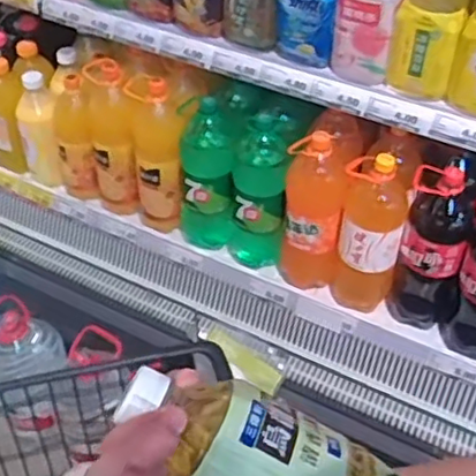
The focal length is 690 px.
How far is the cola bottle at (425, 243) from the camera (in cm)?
115.2
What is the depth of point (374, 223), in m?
1.137
